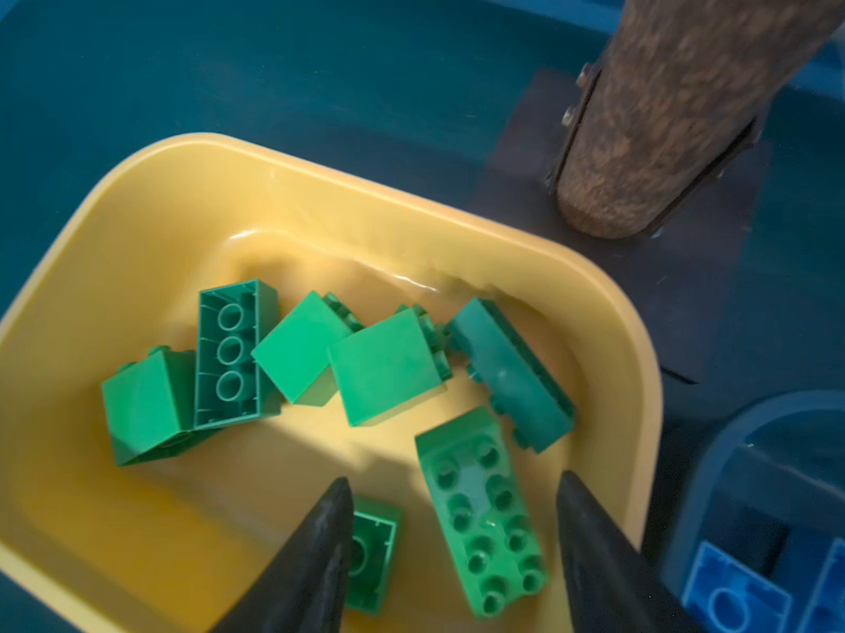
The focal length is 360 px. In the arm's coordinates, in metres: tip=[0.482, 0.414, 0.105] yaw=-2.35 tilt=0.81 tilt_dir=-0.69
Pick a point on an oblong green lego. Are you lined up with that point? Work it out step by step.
Oblong green lego: at (479, 520)
Going straight down, the gripper lands at: (452, 475)
Offset right in the picture ≈ 0.009 m
Offset up in the picture ≈ -0.013 m
Picture right, in the arm's axes = (cos(yaw), sin(yaw)) = (cos(-2.35), sin(-2.35)) = (-0.703, -0.711)
Picture up, in the arm's axes = (-sin(yaw), cos(yaw)) = (0.711, -0.703)
Move = offset right * picture right + offset up * picture up = 0.009 * (-0.703, -0.711) + (-0.013) * (0.711, -0.703) = (-0.016, 0.003) m
Target = tip + move = (0.482, 0.414) + (-0.016, 0.003) = (0.466, 0.417) m
Length of the move = sqrt((-0.016)^2 + 0.003^2) = 0.016 m
Lined up (within 0.02 m)? 0.016 < 0.02, so yes
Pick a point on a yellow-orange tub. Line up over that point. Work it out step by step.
Yellow-orange tub: at (318, 199)
Going straight down, the gripper lands at: (452, 475)
Offset right in the picture ≈ -0.061 m
Offset up in the picture ≈ 0.109 m
Picture right, in the arm's axes = (cos(yaw), sin(yaw)) = (cos(-2.35), sin(-2.35)) = (-0.703, -0.711)
Picture up, in the arm's axes = (-sin(yaw), cos(yaw)) = (0.711, -0.703)
Move = offset right * picture right + offset up * picture up = -0.061 * (-0.703, -0.711) + 0.109 * (0.711, -0.703) = (0.120, -0.033) m
Target = tip + move = (0.482, 0.414) + (0.120, -0.033) = (0.602, 0.381) m
Length of the move = sqrt(0.120^2 + (-0.033)^2) = 0.124 m
Lined up before the move (within 0.02 m)? 0.124 >= 0.02, so no
